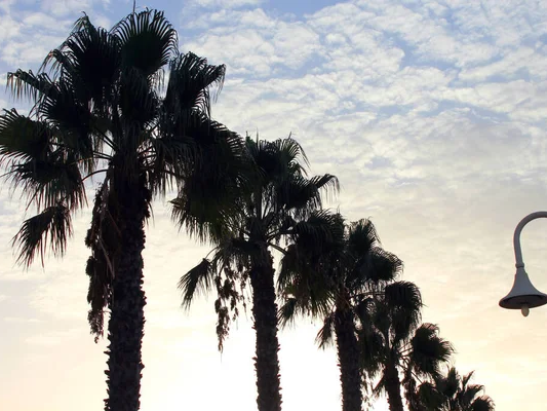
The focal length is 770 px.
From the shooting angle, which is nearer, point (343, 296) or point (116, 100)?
point (116, 100)

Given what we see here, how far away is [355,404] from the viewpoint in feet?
68.2

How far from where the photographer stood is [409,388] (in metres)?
26.7

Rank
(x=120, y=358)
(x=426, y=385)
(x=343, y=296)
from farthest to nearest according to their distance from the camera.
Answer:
(x=426, y=385), (x=343, y=296), (x=120, y=358)

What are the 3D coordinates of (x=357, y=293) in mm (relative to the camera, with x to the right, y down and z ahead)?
(2535, 2643, 23110)

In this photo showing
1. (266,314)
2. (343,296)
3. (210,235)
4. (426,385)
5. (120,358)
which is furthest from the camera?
(426,385)

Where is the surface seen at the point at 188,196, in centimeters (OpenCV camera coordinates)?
(-150, -15, 1355)

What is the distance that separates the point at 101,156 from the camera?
1306cm

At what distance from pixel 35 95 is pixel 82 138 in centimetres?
107

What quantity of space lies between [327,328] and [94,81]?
14339 millimetres

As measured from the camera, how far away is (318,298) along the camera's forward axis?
18962 mm

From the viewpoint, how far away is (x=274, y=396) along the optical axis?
17250mm

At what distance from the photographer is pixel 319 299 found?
18978mm

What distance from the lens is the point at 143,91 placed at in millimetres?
12881

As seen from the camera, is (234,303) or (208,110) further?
(234,303)

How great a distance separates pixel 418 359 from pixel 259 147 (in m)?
11.1

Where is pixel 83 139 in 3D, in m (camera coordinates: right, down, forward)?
(-3.18, -1.11, 12.86)

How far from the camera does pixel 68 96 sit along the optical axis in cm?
1291

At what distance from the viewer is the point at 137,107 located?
1312cm

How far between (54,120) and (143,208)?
6.80 feet

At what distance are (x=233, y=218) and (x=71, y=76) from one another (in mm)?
3810

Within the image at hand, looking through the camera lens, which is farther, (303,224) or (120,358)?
(303,224)

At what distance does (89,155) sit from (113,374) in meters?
3.66
